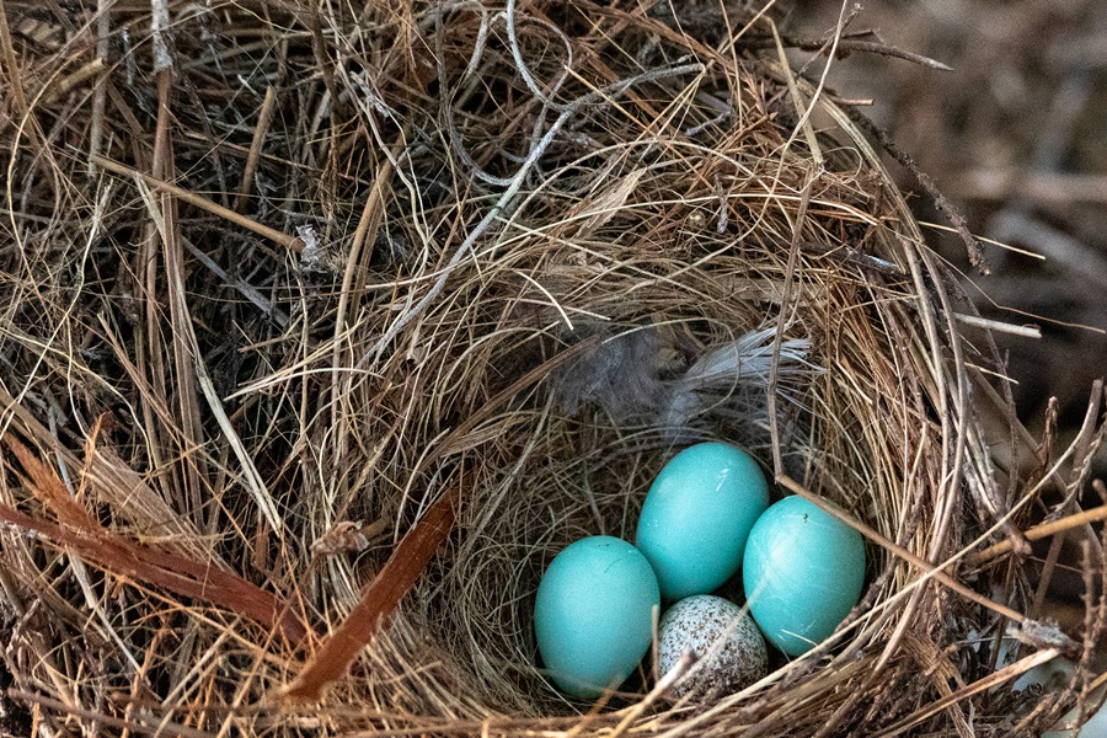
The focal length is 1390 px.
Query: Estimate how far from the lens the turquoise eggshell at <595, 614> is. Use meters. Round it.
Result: 0.22
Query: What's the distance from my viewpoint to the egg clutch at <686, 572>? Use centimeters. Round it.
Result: 23
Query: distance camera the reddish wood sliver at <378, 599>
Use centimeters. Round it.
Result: 20
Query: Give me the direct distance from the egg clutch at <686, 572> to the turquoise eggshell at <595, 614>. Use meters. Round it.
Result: 0.02
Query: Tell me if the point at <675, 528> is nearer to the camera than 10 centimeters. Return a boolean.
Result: false
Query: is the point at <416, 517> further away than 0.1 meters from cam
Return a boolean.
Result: true
